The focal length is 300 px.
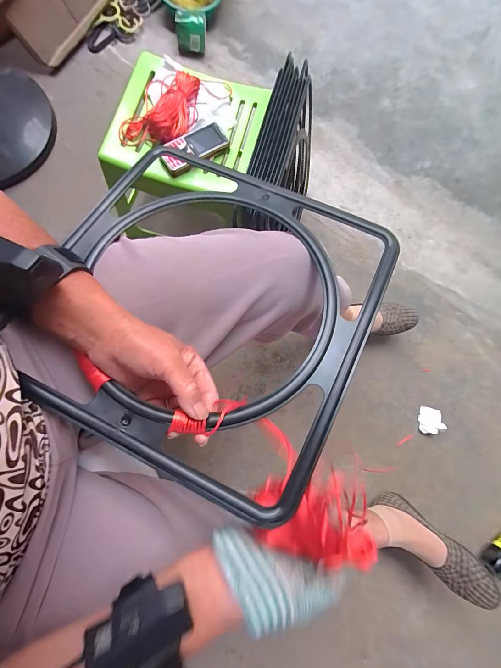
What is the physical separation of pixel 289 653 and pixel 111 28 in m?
1.795

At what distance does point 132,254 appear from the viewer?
1.049 feet

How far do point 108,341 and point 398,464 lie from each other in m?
0.771

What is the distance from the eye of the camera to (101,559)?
306mm

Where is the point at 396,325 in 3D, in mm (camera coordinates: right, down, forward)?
(347, -20, 722)

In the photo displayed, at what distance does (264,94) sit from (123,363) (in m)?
0.629

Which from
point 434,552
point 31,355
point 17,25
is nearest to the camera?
point 31,355

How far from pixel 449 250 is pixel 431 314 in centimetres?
21.1

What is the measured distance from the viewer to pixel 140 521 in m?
0.350

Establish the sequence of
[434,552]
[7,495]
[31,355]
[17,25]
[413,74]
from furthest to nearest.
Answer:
[413,74] → [17,25] → [434,552] → [31,355] → [7,495]

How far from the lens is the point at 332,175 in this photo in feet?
2.966

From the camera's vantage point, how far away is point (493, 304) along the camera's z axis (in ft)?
2.814

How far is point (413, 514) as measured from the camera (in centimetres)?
66.7

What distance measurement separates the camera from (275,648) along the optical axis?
0.667m

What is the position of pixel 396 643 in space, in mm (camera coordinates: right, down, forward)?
(330, 701, 688)

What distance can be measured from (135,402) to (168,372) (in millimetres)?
53

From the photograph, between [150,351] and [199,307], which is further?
[199,307]

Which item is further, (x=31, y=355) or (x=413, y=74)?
(x=413, y=74)

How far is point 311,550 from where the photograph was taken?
26.8 cm

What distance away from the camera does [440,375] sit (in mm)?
799

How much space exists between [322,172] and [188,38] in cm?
61.7

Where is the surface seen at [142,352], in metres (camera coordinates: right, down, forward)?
(-0.088, 0.015, 0.247)
